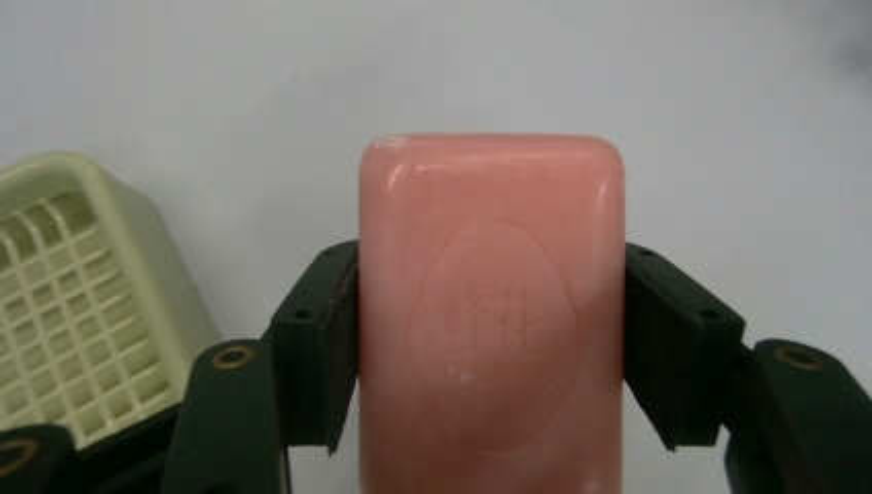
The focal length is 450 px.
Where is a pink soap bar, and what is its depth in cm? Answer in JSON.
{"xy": [492, 210], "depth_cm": 8.0}
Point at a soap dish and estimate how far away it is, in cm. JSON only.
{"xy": [107, 330], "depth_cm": 14.9}
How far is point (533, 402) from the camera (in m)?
0.081
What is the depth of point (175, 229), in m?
0.179
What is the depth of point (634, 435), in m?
0.157
